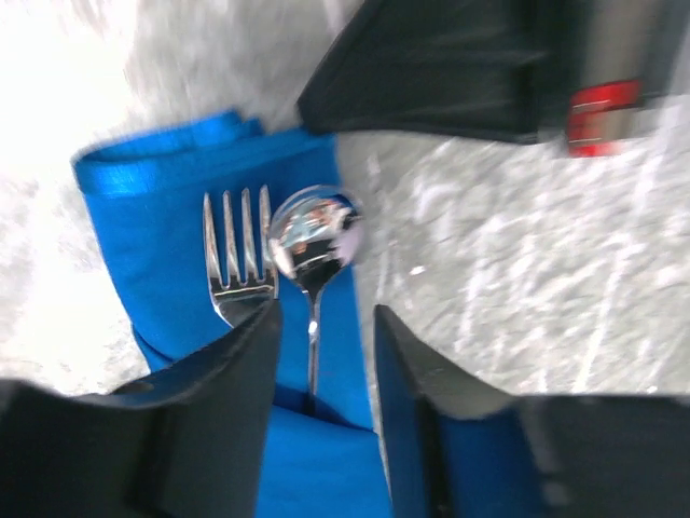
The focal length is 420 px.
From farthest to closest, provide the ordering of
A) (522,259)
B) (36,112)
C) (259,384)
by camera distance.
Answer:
(522,259) → (36,112) → (259,384)

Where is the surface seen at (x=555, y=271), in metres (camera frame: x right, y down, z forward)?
(0.120, 0.005, 0.237)

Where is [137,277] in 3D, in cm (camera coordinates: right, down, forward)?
(-7.3, 0.6, 14.9)

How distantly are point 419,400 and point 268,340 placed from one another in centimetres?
6.6

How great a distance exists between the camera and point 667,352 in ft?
1.003

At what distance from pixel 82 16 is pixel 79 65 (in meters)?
0.014

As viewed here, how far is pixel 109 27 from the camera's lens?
0.435 feet

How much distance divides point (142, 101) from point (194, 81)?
0.062 ft

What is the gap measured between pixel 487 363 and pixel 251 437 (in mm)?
177

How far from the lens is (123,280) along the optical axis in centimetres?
14.9

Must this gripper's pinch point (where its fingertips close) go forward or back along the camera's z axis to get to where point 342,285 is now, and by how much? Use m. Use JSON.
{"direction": "forward", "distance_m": 0.033}

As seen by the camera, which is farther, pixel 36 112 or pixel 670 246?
pixel 670 246

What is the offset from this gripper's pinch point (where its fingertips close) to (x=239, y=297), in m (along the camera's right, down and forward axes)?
(-0.035, -0.004, 0.018)

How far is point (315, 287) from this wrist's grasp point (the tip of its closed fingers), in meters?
0.014

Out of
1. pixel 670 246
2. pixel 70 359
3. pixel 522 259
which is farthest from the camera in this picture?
pixel 670 246

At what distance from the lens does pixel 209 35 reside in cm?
14.3

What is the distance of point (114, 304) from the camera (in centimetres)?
16.3

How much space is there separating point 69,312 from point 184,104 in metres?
0.089

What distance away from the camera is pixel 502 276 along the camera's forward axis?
8.88 inches

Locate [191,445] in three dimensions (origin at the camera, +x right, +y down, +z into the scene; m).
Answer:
(-0.023, 0.028, 0.065)

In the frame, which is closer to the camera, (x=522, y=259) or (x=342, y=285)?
(x=342, y=285)

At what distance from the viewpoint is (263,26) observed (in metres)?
0.147

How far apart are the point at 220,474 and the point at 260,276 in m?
0.095

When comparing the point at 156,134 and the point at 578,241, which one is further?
the point at 578,241

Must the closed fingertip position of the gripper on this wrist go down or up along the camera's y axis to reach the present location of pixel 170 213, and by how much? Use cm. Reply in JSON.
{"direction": "up", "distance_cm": 3.4}

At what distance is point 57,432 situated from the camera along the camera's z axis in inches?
1.57

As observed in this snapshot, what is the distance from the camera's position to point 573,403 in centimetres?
3.3
